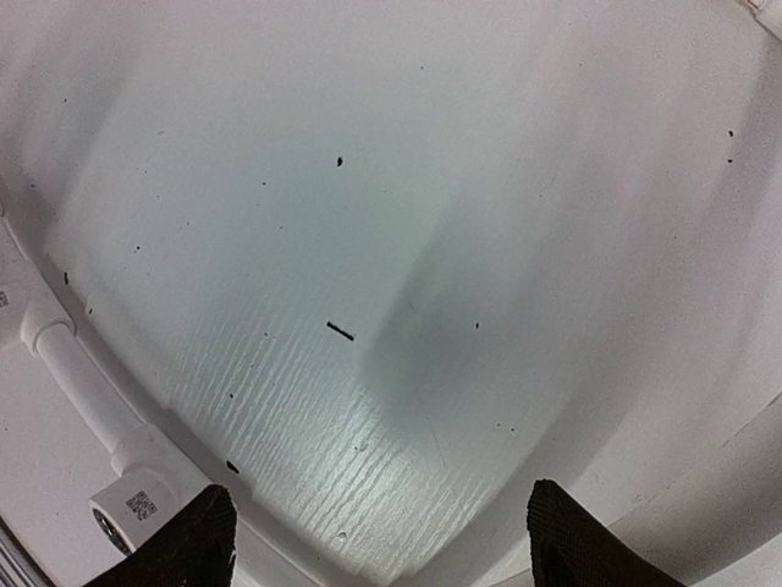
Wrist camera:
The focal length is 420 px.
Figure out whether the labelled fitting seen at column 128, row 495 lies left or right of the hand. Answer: left
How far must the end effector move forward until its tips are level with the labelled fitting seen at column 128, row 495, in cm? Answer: roughly 2.5 cm
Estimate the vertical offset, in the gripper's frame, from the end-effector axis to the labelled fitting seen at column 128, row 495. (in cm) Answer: 4.6 cm down
